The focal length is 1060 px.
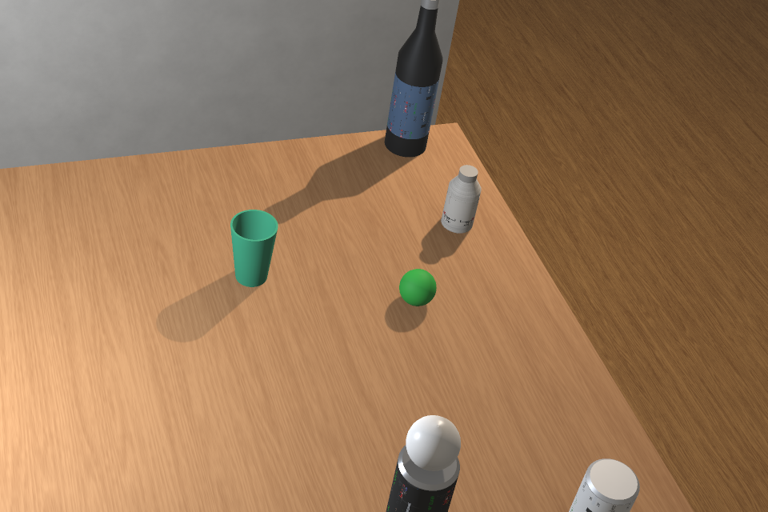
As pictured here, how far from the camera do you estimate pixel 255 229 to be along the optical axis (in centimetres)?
159.6

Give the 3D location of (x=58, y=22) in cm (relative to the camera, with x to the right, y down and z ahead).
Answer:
(-52.1, -37.5, 170.4)

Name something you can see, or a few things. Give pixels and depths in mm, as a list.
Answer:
- cup (250, 251): 1545 mm
- ball (418, 287): 1582 mm

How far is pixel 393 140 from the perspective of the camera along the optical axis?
1875 mm

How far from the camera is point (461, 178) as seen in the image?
1699 mm

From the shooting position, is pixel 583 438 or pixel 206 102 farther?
pixel 206 102

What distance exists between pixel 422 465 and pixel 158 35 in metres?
1.000

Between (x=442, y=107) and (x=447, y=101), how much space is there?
1.70 inches

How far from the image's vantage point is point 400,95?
181.0 cm

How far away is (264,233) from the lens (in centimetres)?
159.6

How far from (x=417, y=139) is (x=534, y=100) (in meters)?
1.792

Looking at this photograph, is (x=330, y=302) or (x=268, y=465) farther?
(x=330, y=302)

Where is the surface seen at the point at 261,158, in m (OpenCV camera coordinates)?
(-0.212, -0.169, 1.835)

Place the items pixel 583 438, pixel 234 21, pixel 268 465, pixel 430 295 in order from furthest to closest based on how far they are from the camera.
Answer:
pixel 234 21 → pixel 430 295 → pixel 583 438 → pixel 268 465

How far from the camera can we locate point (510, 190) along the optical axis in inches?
126.15

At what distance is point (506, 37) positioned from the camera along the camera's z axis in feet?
12.620

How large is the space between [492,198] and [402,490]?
815 mm

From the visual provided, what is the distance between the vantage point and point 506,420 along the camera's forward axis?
1.481 meters
